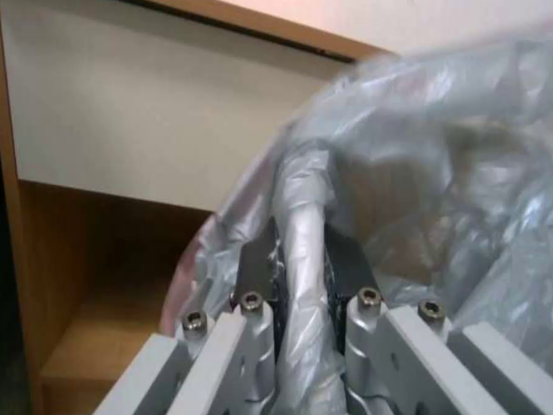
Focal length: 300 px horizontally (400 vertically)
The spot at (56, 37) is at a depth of 0.27 m.
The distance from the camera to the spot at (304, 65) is 0.30 m.
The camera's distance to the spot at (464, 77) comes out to 0.14 m.
